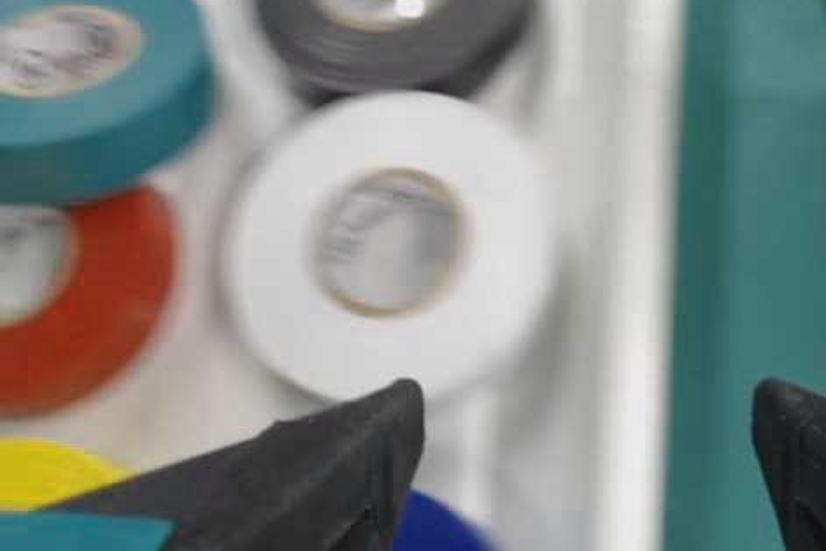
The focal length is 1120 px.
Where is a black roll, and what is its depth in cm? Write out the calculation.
Position in the image: (337, 53)
Edge pixels: (262, 25), (526, 25)
Size in the image = 526 - 262 = 264 px
True size ~ 6.5 cm
Distance from the camera = focal length * true size / size in the image = 1120 * 6.5 / 264 = 27.6 cm
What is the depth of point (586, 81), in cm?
27.8
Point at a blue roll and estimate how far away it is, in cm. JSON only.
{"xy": [107, 72], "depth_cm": 25.7}
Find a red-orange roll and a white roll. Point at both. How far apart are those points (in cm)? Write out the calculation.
Red-orange roll: at (92, 265), depth ~ 26.1 cm
White roll: at (391, 251), depth ~ 27.0 cm
Offset in the image plane ~ 6.9 cm
Depth offset = 27.0 - 26.1 = 0.9 cm
Straight-line distance = sqrt(offset in the image plane**2 + depth offset**2) = sqrt(6.9**2 + 0.9**2) = 7.0 cm
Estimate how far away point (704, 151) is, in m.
0.272
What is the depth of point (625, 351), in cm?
22.1
